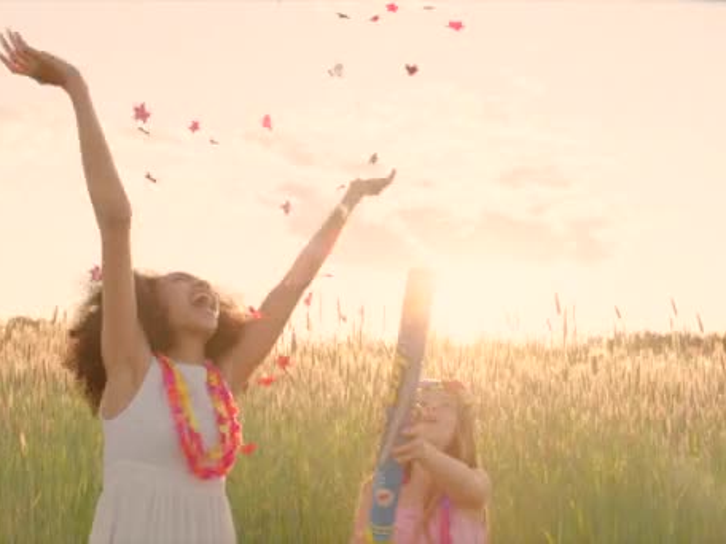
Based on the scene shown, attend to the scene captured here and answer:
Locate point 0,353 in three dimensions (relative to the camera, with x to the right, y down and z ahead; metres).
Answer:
(-2.76, 0.63, 10.28)

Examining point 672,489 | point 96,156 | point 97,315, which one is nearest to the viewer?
point 96,156

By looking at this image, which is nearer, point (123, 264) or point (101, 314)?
point (123, 264)

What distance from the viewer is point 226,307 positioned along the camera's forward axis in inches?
182

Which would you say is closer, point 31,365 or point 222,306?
point 222,306

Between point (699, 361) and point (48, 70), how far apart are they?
8.14 m

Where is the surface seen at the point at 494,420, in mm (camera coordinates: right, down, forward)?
(821, 930, 8341)

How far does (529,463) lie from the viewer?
756cm

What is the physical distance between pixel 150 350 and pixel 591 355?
8.68 meters

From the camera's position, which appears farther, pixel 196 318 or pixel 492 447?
pixel 492 447

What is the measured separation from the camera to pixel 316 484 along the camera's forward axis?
23.8ft

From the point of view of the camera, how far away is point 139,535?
13.3ft

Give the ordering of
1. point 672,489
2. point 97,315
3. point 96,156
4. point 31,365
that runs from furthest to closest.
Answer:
point 31,365, point 672,489, point 97,315, point 96,156

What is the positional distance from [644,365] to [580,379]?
1629 mm

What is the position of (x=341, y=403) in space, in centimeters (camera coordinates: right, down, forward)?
(-14, 85, 862)

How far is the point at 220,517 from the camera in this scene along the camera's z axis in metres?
4.20

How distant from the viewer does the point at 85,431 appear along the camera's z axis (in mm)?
8086

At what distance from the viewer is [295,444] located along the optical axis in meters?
7.67

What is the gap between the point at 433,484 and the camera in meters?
4.87

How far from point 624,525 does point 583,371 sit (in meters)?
3.47

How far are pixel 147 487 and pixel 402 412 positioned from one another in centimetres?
81

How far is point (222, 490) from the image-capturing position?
4.24 meters

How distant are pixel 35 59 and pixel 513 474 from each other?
439cm
